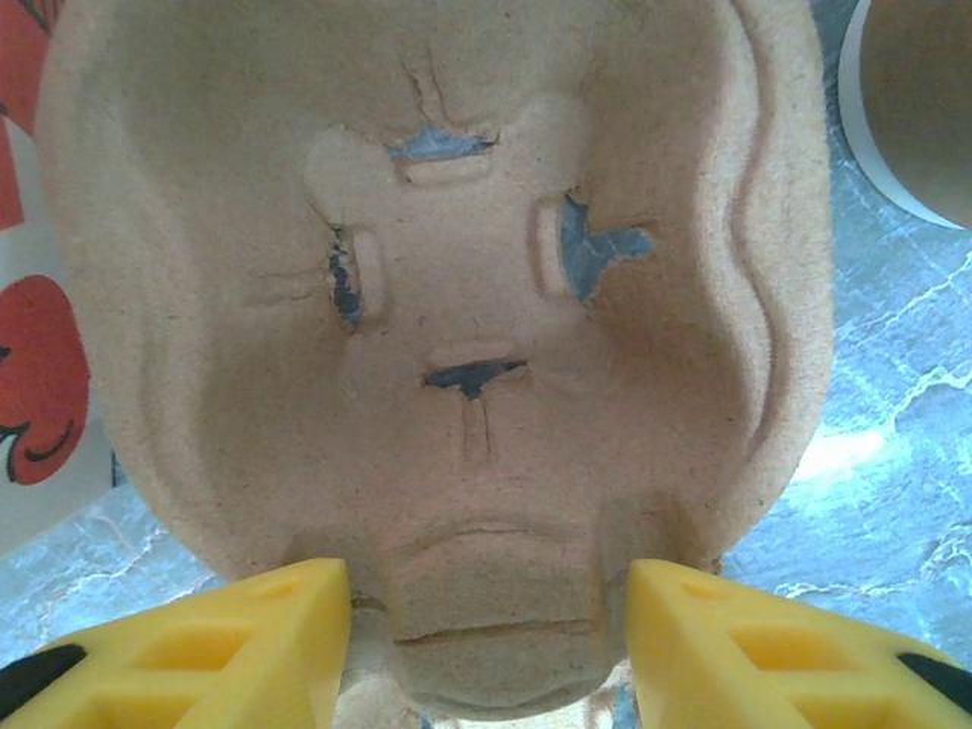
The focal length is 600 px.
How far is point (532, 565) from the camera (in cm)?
8.6
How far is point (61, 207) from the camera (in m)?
0.08
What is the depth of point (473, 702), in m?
0.09
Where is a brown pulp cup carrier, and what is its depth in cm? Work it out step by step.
Pixel: (220, 135)
Opposite edges: (90, 359), (829, 359)
Size in pixels = 829 − 90 = 739 px
Physical size ≈ 10.0 cm
Distance from the camera = focal length × physical size ÷ size in pixels = 600 × 10.0 ÷ 739 = 8.1 cm
